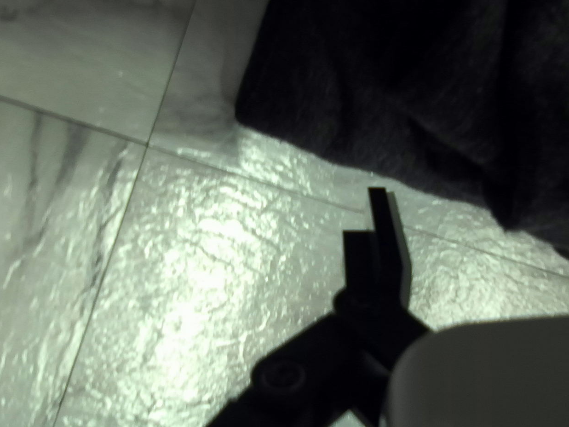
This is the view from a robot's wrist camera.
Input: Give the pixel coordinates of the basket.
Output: can't see any basket
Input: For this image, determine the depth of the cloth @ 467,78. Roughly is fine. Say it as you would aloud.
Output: fifteen centimetres
